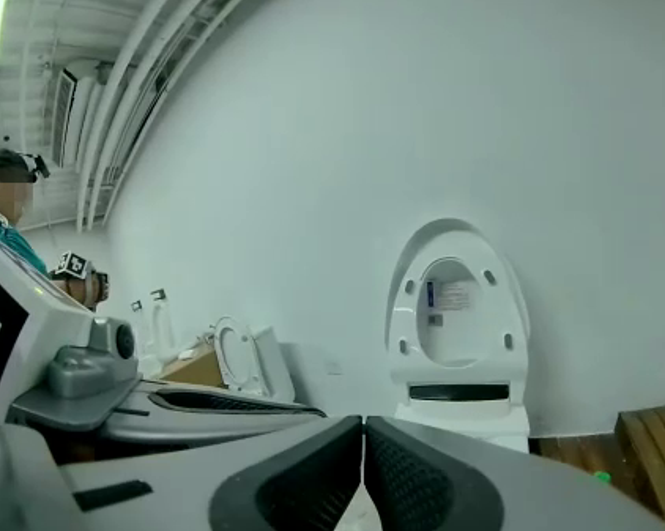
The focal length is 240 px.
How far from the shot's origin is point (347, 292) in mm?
1004

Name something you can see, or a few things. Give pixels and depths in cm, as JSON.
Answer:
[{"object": "upright seat", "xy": [456, 301], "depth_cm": 66.8}]

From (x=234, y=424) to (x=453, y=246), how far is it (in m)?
0.75

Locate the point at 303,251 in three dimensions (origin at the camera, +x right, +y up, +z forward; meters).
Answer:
(-0.134, 0.066, 1.108)

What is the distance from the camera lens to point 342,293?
101.9 cm

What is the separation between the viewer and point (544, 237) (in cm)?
56.7

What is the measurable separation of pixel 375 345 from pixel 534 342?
625 mm

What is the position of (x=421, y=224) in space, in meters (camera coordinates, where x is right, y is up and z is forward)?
(0.304, 0.148, 0.792)

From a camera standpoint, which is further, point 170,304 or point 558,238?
point 170,304

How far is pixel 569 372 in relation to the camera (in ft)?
1.73

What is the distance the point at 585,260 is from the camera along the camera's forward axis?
0.49 metres

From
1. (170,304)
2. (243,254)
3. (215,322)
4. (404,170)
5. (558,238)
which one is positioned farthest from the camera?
(170,304)

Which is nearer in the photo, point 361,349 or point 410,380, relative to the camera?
point 410,380

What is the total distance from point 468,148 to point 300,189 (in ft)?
2.31

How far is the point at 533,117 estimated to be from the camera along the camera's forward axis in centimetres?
54.3

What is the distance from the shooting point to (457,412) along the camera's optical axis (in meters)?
0.55

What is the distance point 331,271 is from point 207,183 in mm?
1094

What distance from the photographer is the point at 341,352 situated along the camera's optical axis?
1.07 meters
